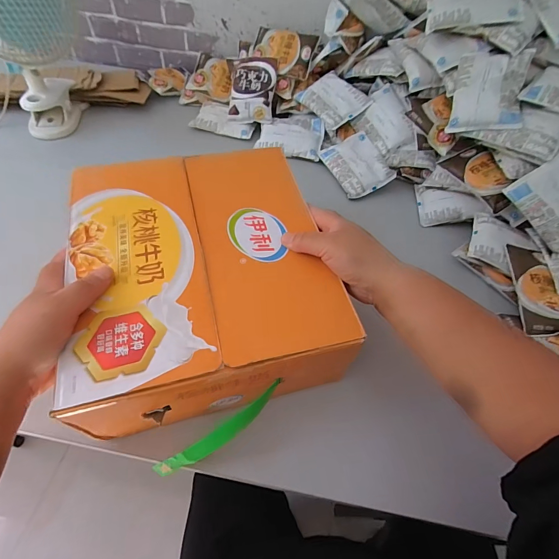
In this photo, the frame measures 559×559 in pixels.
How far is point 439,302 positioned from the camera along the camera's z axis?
0.31m

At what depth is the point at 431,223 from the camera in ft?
1.85

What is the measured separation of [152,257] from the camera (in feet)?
1.18

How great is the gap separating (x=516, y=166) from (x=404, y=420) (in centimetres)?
39.5

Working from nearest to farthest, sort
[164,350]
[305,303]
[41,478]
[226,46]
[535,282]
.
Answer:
[164,350]
[305,303]
[535,282]
[226,46]
[41,478]

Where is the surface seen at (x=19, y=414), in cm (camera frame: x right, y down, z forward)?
(-20.8, 10.8, 27.2)

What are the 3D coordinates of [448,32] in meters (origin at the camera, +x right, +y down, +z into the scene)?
(0.262, -0.383, 0.528)

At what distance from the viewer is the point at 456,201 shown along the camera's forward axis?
1.835 feet

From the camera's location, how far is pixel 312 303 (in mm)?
342

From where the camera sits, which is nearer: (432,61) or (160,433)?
(160,433)

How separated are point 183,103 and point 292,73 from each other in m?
0.25

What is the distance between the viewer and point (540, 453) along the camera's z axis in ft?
0.81

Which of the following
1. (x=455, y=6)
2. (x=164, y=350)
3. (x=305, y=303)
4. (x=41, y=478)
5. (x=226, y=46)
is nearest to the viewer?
(x=164, y=350)

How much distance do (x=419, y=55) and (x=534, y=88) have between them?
189 mm

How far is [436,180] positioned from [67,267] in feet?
1.82

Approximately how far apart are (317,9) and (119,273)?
0.67 metres

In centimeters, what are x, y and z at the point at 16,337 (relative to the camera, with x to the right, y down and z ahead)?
(-20.7, 4.6, 26.8)

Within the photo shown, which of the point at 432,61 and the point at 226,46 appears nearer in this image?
the point at 432,61

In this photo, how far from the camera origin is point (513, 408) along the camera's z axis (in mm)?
262

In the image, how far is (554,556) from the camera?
222 mm

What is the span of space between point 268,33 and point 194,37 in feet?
0.63

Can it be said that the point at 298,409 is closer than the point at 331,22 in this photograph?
Yes

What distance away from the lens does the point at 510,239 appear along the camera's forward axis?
0.48 metres
